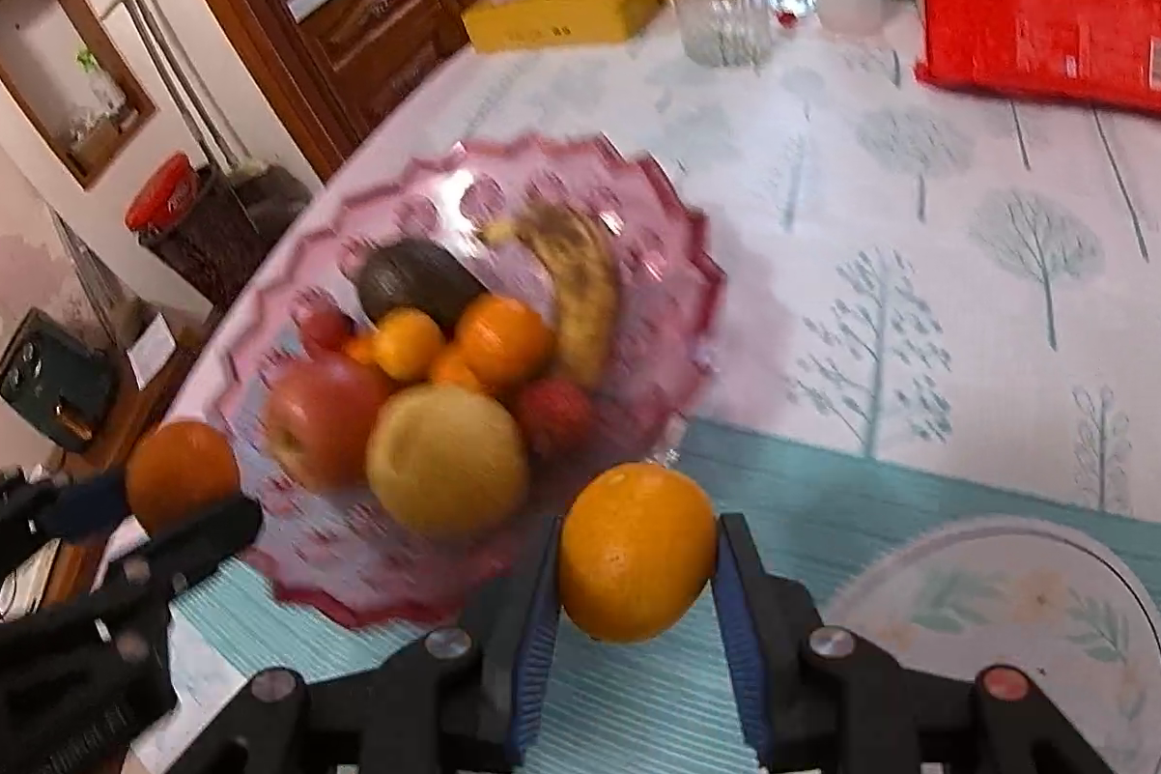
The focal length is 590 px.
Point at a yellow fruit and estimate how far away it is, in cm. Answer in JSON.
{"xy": [444, 456], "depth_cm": 21.7}
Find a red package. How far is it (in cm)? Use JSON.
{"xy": [1060, 10], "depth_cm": 29.4}
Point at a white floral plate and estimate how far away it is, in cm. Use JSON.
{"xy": [1020, 599], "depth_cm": 20.5}
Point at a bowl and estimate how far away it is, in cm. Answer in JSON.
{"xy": [684, 253], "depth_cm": 25.5}
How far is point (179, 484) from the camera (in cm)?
12.8
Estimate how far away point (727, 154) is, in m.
0.381
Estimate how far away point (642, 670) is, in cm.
22.7
